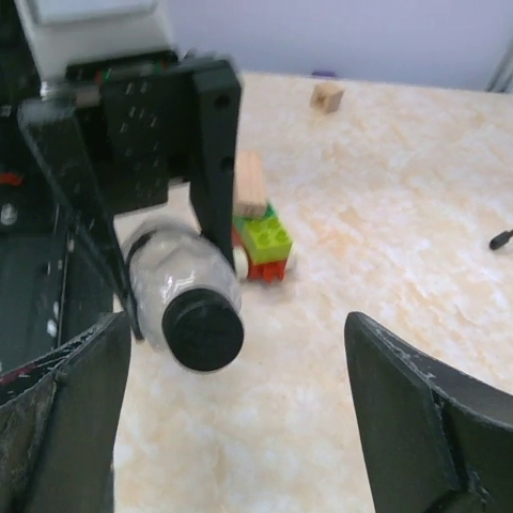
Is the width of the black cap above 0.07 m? nope
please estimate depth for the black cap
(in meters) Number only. 0.172
